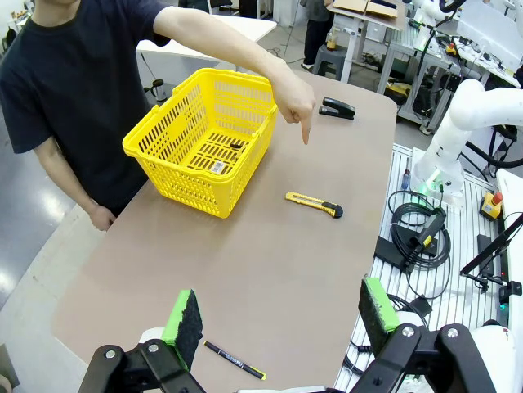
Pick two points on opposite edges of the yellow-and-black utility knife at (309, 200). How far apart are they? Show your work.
True span ≈ 14.2 cm
Edges: (287, 192), (342, 213)
Apparent span = √((342 - 287)² + (213 - 192)²) = 59 px
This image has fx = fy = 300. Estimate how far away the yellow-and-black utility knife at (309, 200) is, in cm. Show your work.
Distance from the camera = focal length × true span / apparent span = 300 × 14.2 / 59 = 72.2 cm
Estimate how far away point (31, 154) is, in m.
2.111
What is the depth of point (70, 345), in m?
0.480
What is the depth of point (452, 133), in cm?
77.6
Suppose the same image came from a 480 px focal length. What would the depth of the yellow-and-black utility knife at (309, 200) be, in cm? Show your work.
Distance from the camera = focal length × true span / apparent span = 480 × 14.2 / 59 = 115.5 cm
